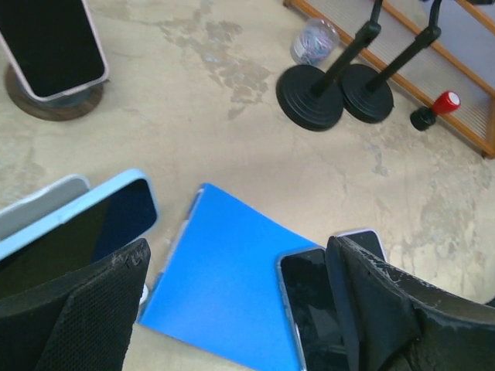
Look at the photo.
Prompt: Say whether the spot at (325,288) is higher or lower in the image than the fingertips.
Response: lower

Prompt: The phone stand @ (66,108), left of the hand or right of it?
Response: left

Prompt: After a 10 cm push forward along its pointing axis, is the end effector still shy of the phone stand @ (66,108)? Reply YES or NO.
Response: YES

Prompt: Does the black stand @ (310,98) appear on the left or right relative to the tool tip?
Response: right

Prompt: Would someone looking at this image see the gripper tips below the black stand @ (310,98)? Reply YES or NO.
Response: YES

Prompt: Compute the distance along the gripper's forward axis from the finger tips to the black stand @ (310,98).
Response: 34.9 cm

